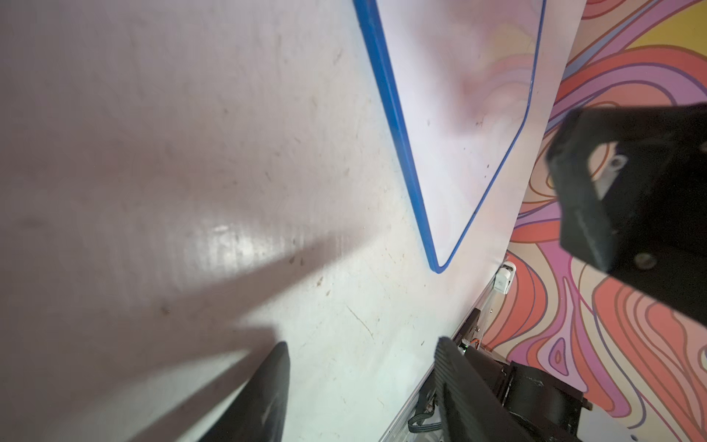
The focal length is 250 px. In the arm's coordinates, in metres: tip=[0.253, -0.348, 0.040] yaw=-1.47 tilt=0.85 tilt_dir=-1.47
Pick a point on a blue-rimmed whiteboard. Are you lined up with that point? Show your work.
Blue-rimmed whiteboard: at (453, 52)
Going straight down, the gripper lands at: (312, 321)
Offset right in the image ≈ 0.094 m
Offset up in the image ≈ 0.101 m
Image right, in the arm's axes = (cos(yaw), sin(yaw)) = (cos(-1.47), sin(-1.47)) = (0.101, -0.995)
Image up, in the arm's axes = (-sin(yaw), cos(yaw)) = (0.995, 0.101)
Move = offset right × image right + offset up × image up = 0.094 × (0.101, -0.995) + 0.101 × (0.995, 0.101) = (0.110, -0.083) m
New position = tip + move = (0.253, -0.348) + (0.110, -0.083) = (0.363, -0.431) m
Distance to move = √(0.110² + (-0.083)²) = 0.138 m
Lined up (within 0.02 m)? 0.138 ≥ 0.02, so no
